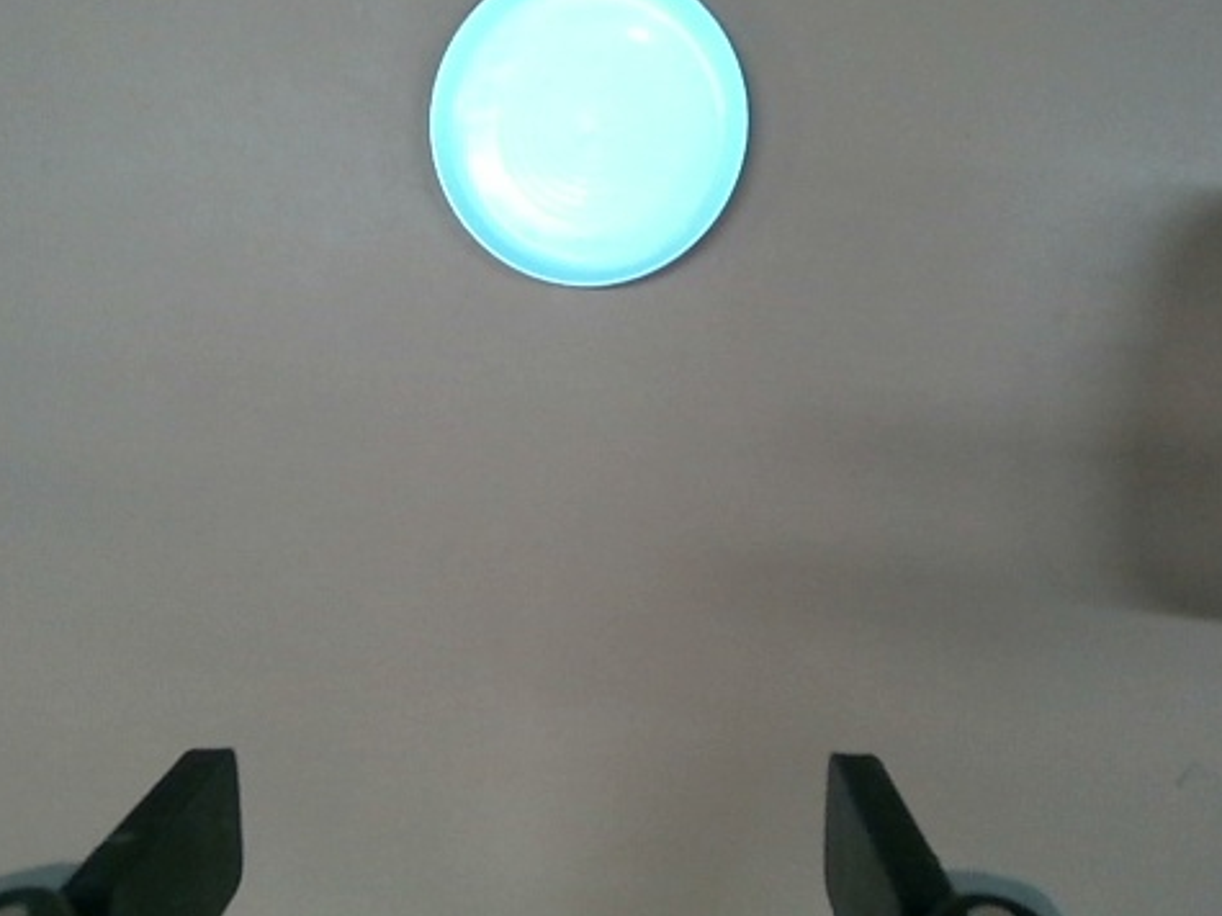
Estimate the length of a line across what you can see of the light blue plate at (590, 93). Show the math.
Physical size: about 18.5 cm
Edges: (430, 122), (747, 122)
Size in pixels = 747 - 430 = 317 px
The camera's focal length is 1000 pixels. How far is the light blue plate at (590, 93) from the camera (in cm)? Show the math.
Depth = focal length * physical size / size in pixels = 1000 * 18.5 / 317 = 58.4 cm
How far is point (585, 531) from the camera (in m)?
0.63
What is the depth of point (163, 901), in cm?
12.5
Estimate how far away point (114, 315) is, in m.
0.63
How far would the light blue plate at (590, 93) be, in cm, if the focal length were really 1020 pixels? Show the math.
Depth = focal length * physical size / size in pixels = 1020 * 18.5 / 317 = 59.5 cm
